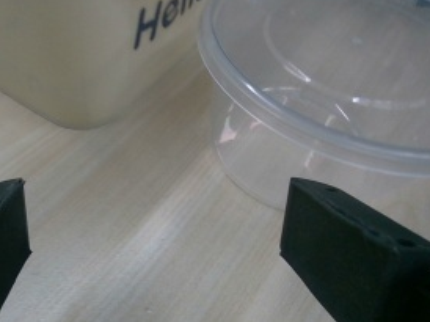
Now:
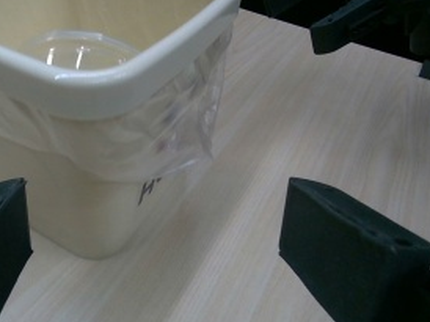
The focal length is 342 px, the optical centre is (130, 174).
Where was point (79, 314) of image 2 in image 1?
[51, 187]
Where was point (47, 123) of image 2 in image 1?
out of view
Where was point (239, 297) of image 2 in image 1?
[260, 182]
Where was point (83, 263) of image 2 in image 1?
[64, 132]
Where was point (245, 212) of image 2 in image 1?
[276, 91]
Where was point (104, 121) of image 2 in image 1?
out of view
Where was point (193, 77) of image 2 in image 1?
out of view
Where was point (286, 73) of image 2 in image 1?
out of view
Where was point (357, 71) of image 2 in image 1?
out of view
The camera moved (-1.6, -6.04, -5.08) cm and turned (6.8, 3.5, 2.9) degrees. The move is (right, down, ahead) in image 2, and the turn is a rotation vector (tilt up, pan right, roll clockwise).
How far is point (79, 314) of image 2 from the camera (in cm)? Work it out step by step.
Same point in image 1: (51, 187)
Lens distortion: small
Without the rotation = (51, 187) rotated by (-6.8, -3.5, -2.9) degrees = (29, 233)
Shift in y = 233 - 314 = -81 px
Pixels from centre = 233 - 174 = 59 px
Depth = (focal length * move down - pixels from centre * move ahead) / shift = (342 * (-6.04) - 59 * (-5.08)) / (-81) = (-2065.68 - (-299.72)) / (-81) = -1765.96 / (-81) = 21.8 cm
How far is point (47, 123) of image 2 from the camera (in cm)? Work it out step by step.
Same point in image 1: out of view, so can't triangulate
Depth by eye: about 14.1 cm
